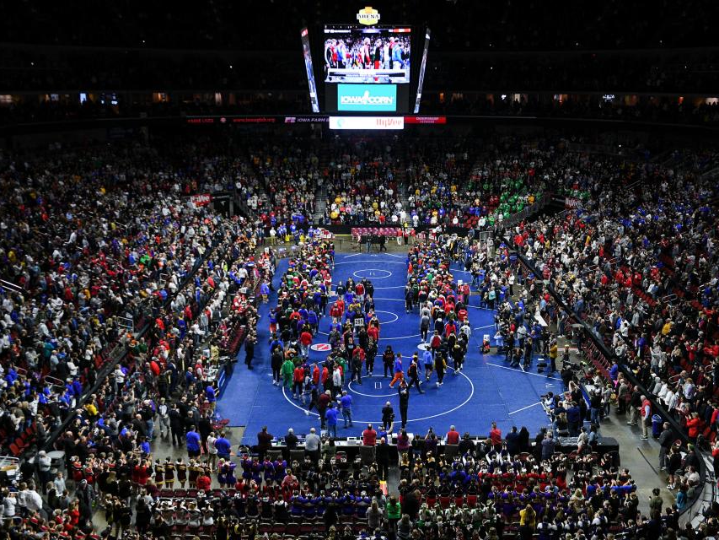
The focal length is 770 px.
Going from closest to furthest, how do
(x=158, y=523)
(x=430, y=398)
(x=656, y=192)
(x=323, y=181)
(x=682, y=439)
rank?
(x=158, y=523)
(x=682, y=439)
(x=430, y=398)
(x=656, y=192)
(x=323, y=181)

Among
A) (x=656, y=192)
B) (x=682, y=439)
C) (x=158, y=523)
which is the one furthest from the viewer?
(x=656, y=192)

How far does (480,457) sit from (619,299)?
12763 millimetres

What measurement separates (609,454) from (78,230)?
24.4 metres

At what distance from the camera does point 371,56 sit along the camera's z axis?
4799 cm

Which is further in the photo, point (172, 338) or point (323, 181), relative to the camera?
point (323, 181)

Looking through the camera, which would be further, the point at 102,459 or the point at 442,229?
the point at 442,229

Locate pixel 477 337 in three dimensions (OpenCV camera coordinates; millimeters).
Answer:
(4944, 2841, 31968)

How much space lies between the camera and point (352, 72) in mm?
48894

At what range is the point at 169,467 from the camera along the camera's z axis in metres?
20.4

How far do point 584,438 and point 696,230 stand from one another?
636 inches

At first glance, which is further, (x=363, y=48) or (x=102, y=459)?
(x=363, y=48)

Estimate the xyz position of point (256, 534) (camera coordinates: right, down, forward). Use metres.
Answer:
(-2.41, 6.21, 18.04)

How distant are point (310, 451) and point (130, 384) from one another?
6.69 m

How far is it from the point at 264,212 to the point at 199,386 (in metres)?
25.1

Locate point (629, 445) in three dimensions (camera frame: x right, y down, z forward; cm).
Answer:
(827, 536, 2330)

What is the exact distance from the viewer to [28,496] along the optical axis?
18195mm

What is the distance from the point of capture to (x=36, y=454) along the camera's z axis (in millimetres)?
20508

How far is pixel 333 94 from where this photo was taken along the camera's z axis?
4973cm

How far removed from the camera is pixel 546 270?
36232 mm

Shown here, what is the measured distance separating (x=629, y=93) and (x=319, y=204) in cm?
2169

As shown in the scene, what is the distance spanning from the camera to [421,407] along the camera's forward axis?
25.8 m

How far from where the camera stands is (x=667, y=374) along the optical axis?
2491cm
